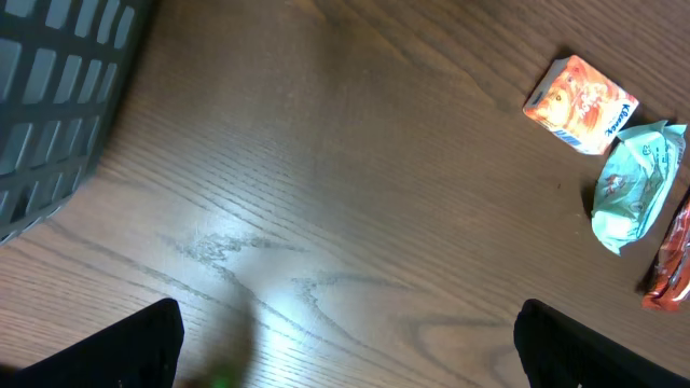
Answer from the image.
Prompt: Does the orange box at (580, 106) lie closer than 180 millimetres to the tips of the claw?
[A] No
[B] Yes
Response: [A] No

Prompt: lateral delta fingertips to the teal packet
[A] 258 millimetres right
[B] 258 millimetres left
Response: [A] 258 millimetres right

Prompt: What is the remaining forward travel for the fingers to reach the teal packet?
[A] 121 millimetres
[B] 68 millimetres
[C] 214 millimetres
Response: [C] 214 millimetres

